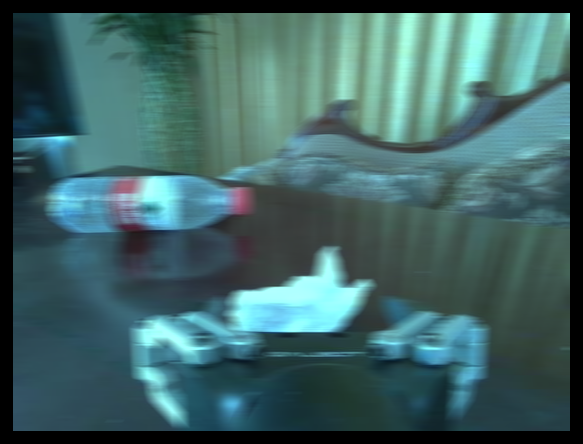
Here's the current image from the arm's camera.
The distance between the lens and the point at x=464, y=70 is 1.77m.
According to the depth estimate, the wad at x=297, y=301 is 0.21m from the camera.
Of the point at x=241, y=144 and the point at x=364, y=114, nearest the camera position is the point at x=364, y=114.
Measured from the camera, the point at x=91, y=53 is 2.27m away.
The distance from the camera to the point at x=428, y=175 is 1.33m.
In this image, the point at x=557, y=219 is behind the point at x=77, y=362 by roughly 0.88m.
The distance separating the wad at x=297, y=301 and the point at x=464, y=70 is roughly 2.00m.
